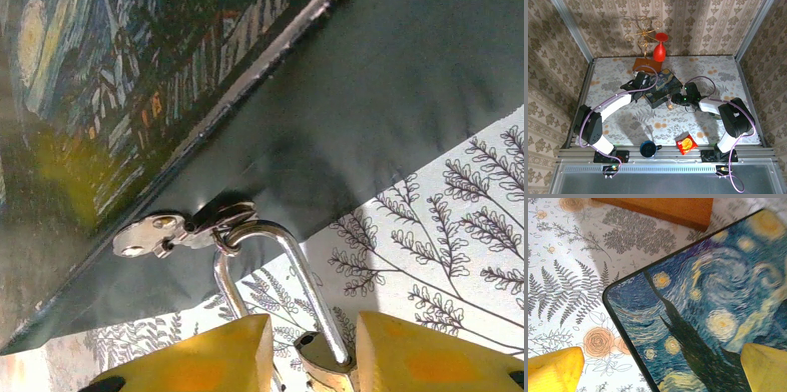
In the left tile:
### how far should the hand go to the side and up or down to be in front of the silver clasp at (181, 228)
Left: 3.1 cm / up: 2.3 cm

### how far ahead of the gripper tips is the silver clasp at (181, 228) along its axis
About 0.9 cm

### Find the gripper displacement, left-right and up-down in the camera view, that aligns it with the padlock at (334, 385).
Right: 0.7 cm / down: 4.2 cm

